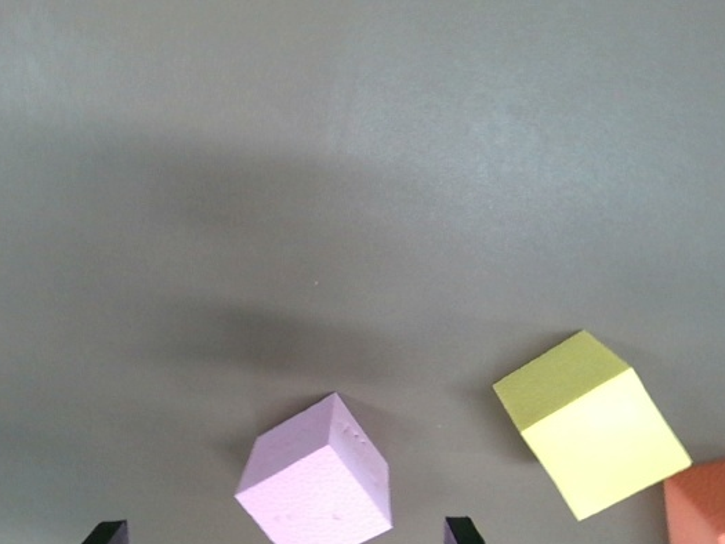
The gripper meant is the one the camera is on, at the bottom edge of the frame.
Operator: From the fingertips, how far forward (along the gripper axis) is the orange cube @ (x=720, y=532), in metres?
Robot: 0.100 metres
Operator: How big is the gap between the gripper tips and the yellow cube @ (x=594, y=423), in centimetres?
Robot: 17.1 centimetres
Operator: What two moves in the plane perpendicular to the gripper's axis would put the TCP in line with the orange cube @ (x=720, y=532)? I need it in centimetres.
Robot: 21.5 centimetres right, 5.4 centimetres down
